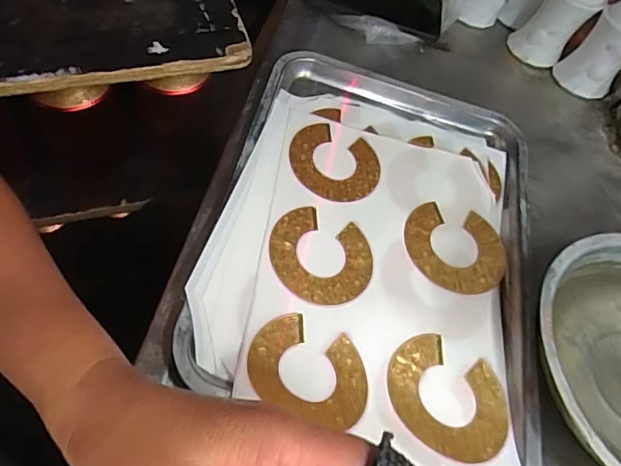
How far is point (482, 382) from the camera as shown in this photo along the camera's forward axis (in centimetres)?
41.0

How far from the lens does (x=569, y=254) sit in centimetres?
43.3

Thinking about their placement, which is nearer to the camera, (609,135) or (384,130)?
(384,130)

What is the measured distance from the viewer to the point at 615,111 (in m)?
0.60

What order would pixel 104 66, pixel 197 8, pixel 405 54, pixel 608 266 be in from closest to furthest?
pixel 104 66
pixel 197 8
pixel 608 266
pixel 405 54

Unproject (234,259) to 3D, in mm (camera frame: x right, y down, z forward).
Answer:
(-60, 19, 388)

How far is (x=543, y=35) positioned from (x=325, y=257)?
15.48 inches

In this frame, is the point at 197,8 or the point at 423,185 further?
the point at 423,185

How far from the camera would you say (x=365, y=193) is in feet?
1.52

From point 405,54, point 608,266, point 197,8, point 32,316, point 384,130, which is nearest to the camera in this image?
point 32,316

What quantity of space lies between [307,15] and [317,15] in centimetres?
1.2

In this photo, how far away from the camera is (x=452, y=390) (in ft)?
1.32

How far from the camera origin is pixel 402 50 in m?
0.58

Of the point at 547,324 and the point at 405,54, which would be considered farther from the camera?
the point at 405,54

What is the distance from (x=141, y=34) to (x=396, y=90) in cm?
26.8

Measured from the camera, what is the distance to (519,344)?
432 mm

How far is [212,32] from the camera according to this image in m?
0.41

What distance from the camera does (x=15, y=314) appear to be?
219 mm

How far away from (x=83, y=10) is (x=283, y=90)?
19.9cm

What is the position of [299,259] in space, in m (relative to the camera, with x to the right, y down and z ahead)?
(-0.012, 0.019, 0.416)

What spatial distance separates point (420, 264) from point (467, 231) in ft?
0.20

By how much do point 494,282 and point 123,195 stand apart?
0.38 metres

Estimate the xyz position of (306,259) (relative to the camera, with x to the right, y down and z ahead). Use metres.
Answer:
(-0.007, 0.019, 0.418)
